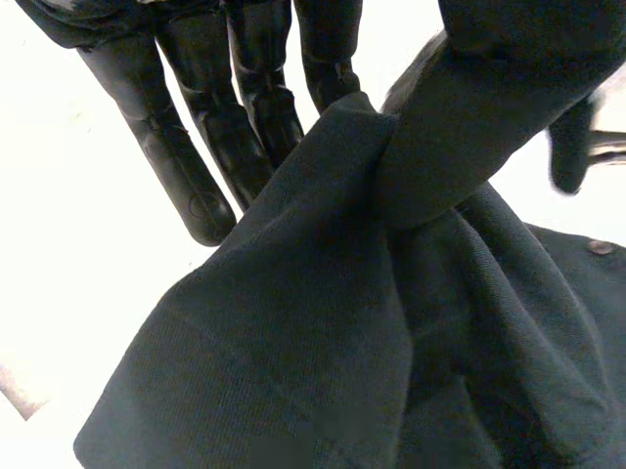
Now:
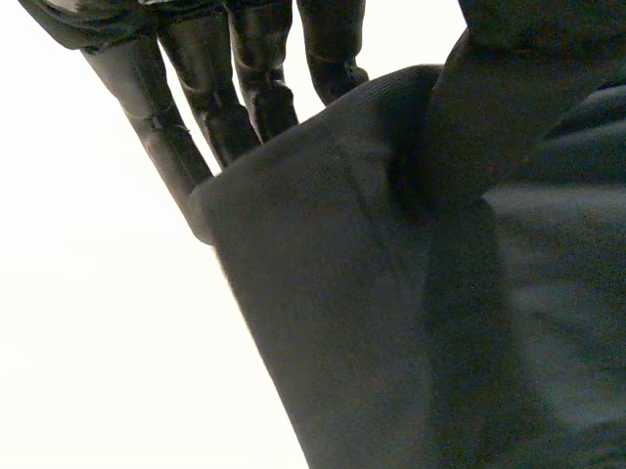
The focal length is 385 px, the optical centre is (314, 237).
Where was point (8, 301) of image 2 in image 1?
[24, 180]
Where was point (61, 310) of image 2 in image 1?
[71, 195]
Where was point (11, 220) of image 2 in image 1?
[27, 105]
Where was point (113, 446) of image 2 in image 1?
[112, 317]
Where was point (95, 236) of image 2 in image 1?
[105, 133]
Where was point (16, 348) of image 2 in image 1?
[30, 223]
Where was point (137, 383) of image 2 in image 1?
[135, 269]
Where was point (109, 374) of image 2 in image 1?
[111, 258]
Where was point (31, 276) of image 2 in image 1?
[45, 160]
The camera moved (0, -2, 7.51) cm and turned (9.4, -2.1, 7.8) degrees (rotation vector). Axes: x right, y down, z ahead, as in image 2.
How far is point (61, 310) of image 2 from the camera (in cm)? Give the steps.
Same point in image 1: (71, 195)
Lens distortion: small
Corrected for the turn = (71, 195) rotated by (-9.4, 2.1, -7.8) degrees = (91, 290)
Disparity in x = 91 − 61 = 30 px
Pixels from centre = 91 − 314 = -223 px
Depth = (focal length × move right − pixels from centre × move ahead) / disparity = (385 × 0 − (-223) × 7.51) / 30 = (0 − (-1674.73)) / 30 = 1674.73 / 30 = 55.8 cm
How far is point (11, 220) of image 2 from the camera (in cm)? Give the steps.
Same point in image 1: (27, 105)
Lens distortion: small
Corrected for the turn = (27, 105) rotated by (-9.4, 2.1, -7.8) degrees = (47, 211)
Disparity in x = 47 − 11 = 36 px
Pixels from centre = 47 − 314 = -267 px
Depth = (focal length × move right − pixels from centre × move ahead) / disparity = (385 × 0 − (-267) × 7.51) / 36 = (0 − (-2005.17)) / 36 = 2005.17 / 36 = 55.7 cm
